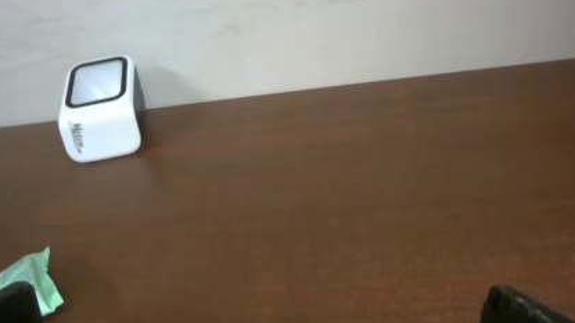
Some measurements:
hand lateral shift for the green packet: 0.172 m left
